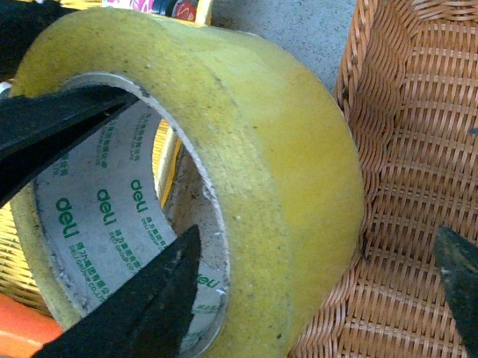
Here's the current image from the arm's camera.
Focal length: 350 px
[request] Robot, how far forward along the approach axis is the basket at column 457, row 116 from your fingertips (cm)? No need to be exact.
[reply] Looks like 15 cm.
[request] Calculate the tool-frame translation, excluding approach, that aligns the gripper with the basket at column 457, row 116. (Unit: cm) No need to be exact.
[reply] Move 11 cm right and 3 cm down.
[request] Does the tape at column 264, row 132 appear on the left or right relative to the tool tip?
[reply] Easy: left.
